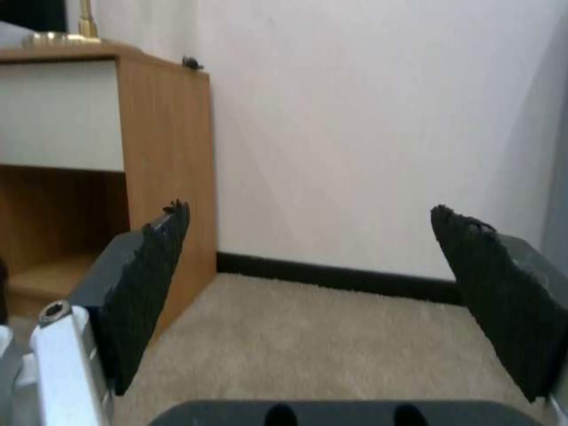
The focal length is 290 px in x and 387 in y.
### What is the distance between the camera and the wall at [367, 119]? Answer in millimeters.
Looks like 720 mm.

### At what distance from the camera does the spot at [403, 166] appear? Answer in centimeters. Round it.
Approximately 72 cm.

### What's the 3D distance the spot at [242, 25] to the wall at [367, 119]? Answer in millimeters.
Somewhere around 381 mm.

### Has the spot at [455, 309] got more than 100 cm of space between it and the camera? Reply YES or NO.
NO

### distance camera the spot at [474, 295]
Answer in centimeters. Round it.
The camera is 10 cm from the spot at [474, 295].

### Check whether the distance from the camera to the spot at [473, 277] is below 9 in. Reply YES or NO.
YES

